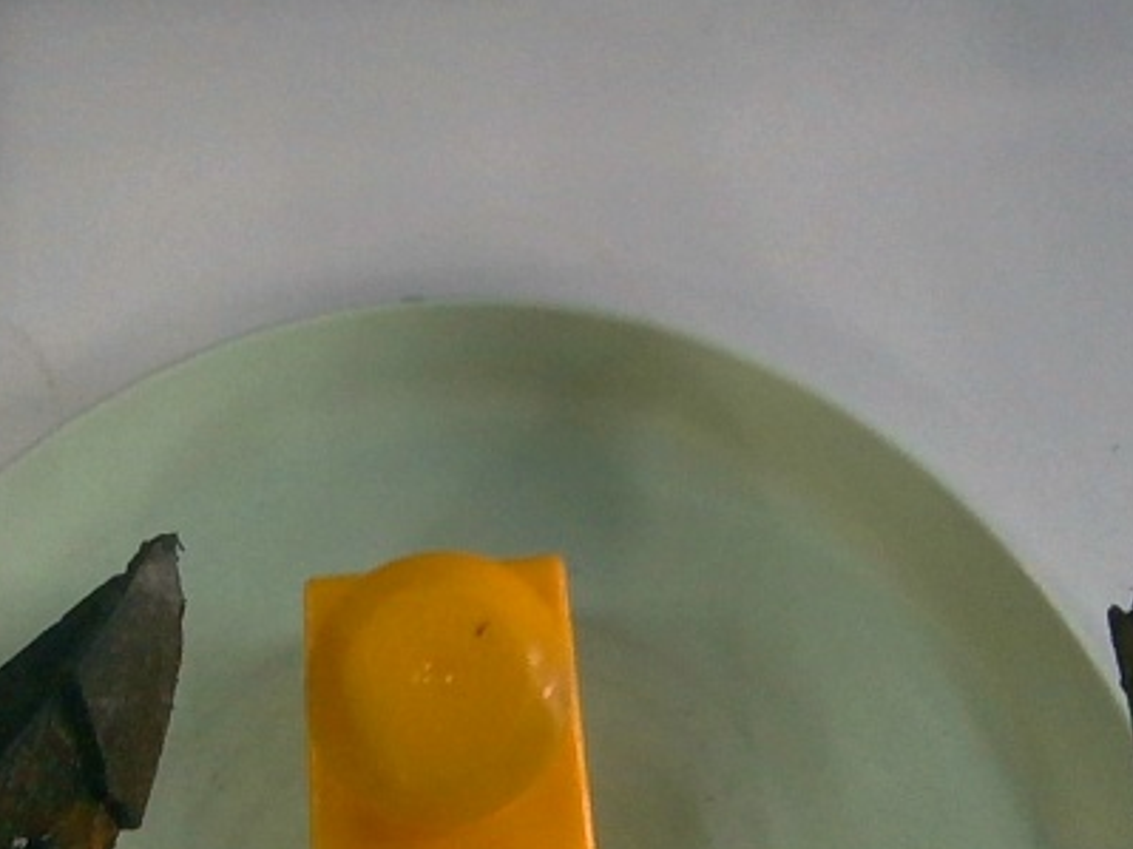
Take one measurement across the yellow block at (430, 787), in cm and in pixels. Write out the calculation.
Real size ~ 2.5 cm
Edge pixels: (311, 792), (589, 782)
Size in pixels = sqrt((589 - 311)**2 + (792 - 782)**2) = 278 px
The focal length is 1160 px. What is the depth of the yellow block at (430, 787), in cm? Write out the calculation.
Distance from the camera = focal length * real size / size in pixels = 1160 * 2.5 / 278 = 10.4 cm
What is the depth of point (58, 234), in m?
0.190
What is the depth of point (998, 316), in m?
0.193
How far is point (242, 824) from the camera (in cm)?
14.9
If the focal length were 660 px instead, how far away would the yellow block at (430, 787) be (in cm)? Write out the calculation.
Distance from the camera = focal length * real size / size in pixels = 660 * 2.5 / 278 = 5.9 cm
